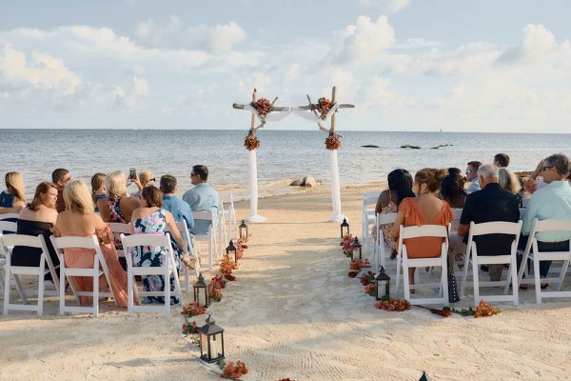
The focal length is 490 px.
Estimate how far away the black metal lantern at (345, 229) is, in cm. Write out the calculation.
Endpoints: (344, 217), (345, 236)
Real size ≈ 38.0 cm
Size in pixels = √((345 - 344)² + (236 - 217)²) = 19 px
Depth = focal length × real size / size in pixels = 490 × 38.0 / 19 = 980.0 cm
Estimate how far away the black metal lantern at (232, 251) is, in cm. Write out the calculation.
Endpoints: (232, 240), (235, 262)
Real size ≈ 37.8 cm
Size in pixels = √((235 - 232)² + (262 - 240)²) = 22 px
Depth = focal length × real size / size in pixels = 490 × 37.8 / 22 = 841.9 cm
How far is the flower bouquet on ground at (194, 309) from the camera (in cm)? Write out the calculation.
Endpoints: (181, 313), (205, 307)
Real size ≈ 30.1 cm
Size in pixels = √((205 - 181)² + (313 - 307)²) = 25 px
Depth = focal length × real size / size in pixels = 490 × 30.1 / 25 = 590.0 cm
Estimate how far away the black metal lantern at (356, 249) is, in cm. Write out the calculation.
Endpoints: (356, 236), (356, 259)
Real size ≈ 37.0 cm
Size in pixels = 259 - 236 = 23 px
Depth = focal length × real size / size in pixels = 490 × 37.0 / 23 = 788.3 cm
